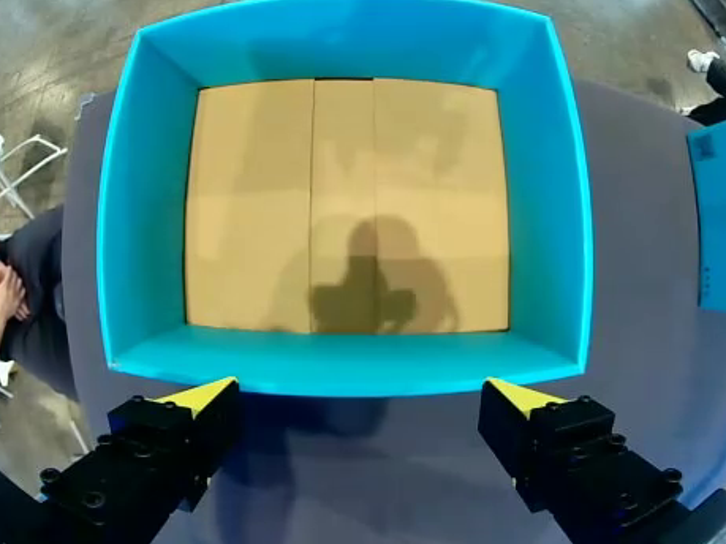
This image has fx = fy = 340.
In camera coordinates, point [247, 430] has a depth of 0.349 metres.
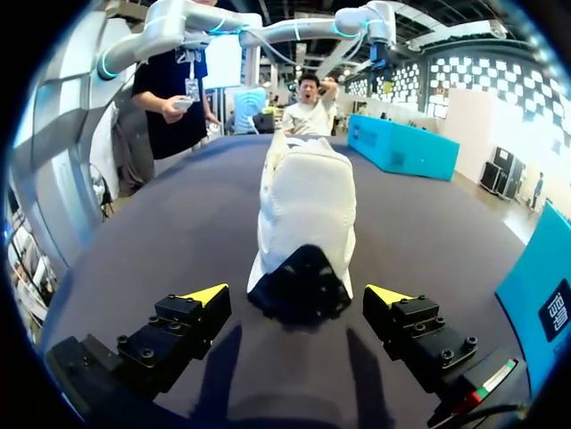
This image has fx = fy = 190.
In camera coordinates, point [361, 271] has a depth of 0.183 metres.
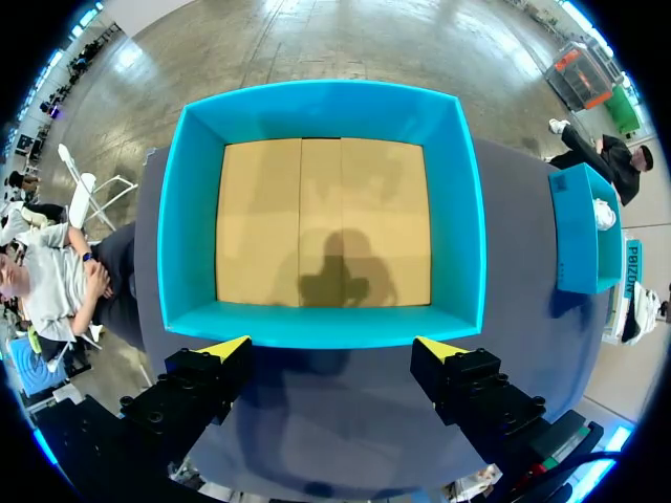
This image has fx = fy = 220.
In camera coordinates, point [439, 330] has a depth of 0.213 metres.
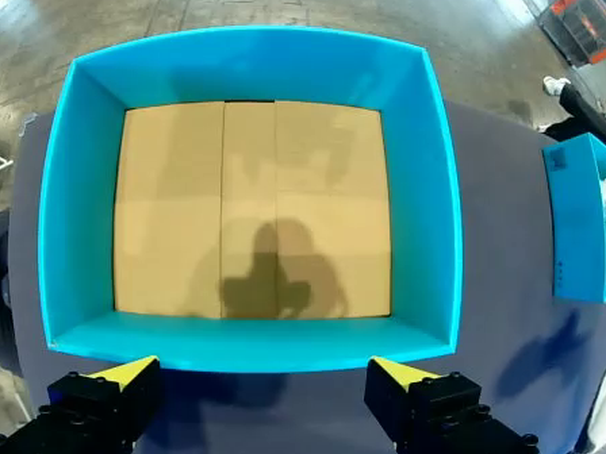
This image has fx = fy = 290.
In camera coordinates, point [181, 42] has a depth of 0.220 metres.
